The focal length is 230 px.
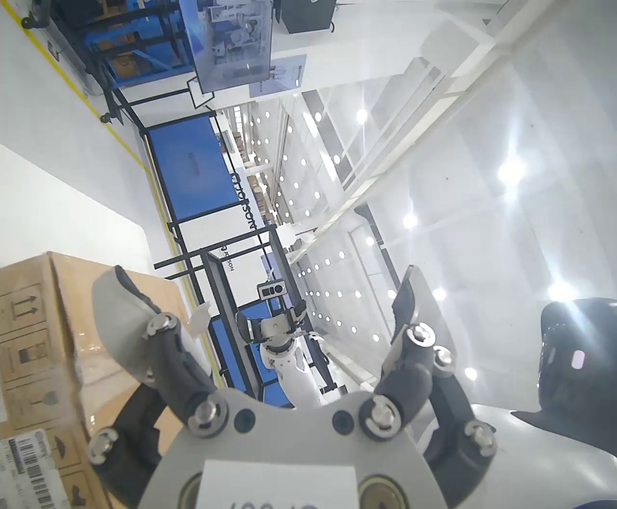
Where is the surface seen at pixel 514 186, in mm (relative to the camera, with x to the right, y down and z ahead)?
(4254, -1404, 4204)

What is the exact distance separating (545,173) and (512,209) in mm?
819

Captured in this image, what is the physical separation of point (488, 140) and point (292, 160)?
431.7 cm

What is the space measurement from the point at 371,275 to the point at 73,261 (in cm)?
638.5

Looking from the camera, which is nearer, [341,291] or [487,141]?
[487,141]

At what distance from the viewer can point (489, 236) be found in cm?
419.8

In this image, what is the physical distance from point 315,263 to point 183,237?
4.698 meters

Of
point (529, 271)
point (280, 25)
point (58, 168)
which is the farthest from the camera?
point (529, 271)

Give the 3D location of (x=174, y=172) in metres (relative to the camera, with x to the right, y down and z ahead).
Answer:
(-1.704, -1.233, 3.213)

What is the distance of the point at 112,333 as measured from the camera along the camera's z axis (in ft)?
0.263

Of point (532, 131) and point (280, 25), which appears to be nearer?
point (280, 25)

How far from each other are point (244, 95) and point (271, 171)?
2.790m

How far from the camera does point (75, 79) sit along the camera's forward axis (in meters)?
1.785

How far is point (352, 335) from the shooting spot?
24.045ft

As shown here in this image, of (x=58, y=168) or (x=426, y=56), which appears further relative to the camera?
(x=426, y=56)

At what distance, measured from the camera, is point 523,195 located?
4067mm

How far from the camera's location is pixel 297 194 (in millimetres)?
6467

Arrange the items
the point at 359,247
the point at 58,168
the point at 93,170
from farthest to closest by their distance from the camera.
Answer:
the point at 359,247 → the point at 93,170 → the point at 58,168

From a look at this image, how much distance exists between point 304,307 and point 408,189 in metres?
5.662

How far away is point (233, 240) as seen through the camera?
1.050m

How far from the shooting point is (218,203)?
324.6 centimetres

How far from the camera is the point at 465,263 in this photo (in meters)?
4.553

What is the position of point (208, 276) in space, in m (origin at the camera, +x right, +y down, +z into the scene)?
(-0.386, 0.077, 1.025)
